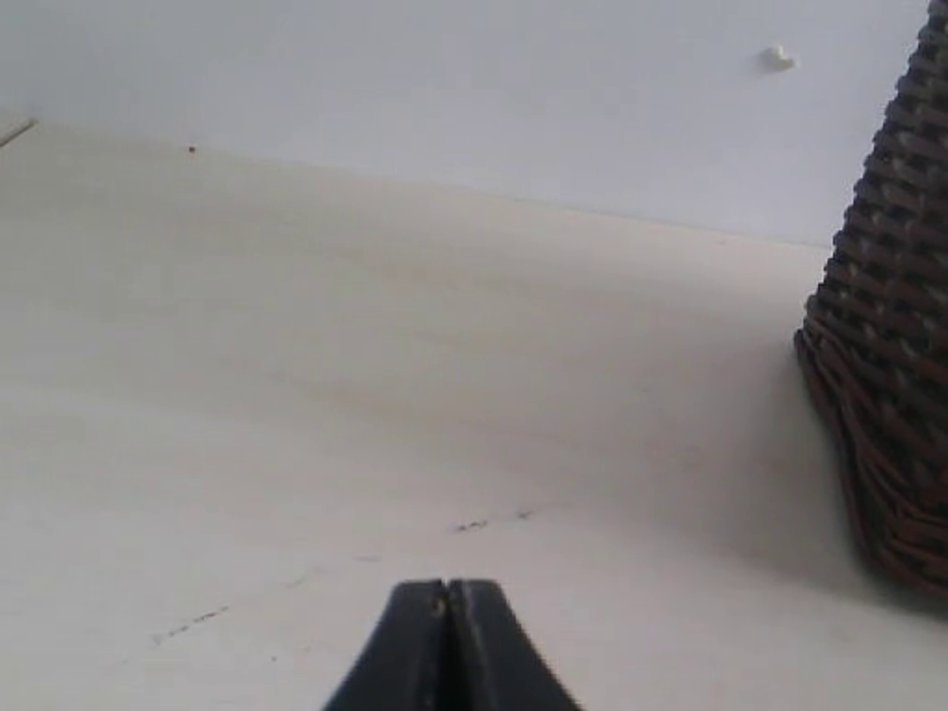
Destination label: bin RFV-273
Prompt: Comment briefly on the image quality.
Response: Soft and slightly blurry

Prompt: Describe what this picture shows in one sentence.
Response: A mostly empty, pale, scuffed surface meets a light wall, with part of a dark brown woven basket at the right and dark gripper tips at the bottom.

Prompt: I need the approach-axis distance from the fingertips to the basket seen at x=943, y=316. Use millimetres.
Response: Around 241 mm

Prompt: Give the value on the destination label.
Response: RFV-273

Prompt: The basket seen at x=943, y=316 left of the gripper? Yes or no?
Response: No

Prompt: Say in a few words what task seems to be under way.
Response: Unclear; the gripper isn't holding anything visible

